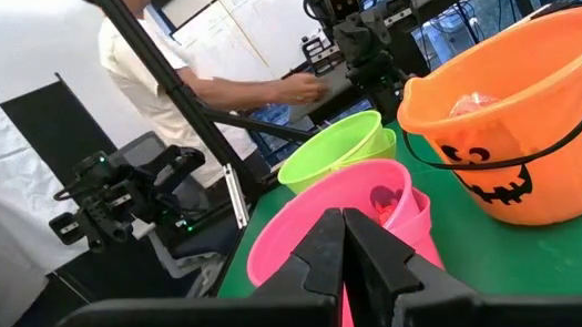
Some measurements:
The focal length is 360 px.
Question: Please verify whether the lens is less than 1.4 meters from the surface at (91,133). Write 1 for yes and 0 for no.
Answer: 0

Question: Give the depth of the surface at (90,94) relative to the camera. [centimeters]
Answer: About 245.1 centimeters from the camera.

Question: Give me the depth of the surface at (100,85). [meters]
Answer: It's roughly 2.485 meters from the lens.

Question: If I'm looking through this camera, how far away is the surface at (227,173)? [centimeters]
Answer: Its depth is about 82.3 centimeters.

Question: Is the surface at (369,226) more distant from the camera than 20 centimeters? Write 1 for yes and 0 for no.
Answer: 0

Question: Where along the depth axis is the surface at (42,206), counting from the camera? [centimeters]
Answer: The depth is 213.3 centimeters.

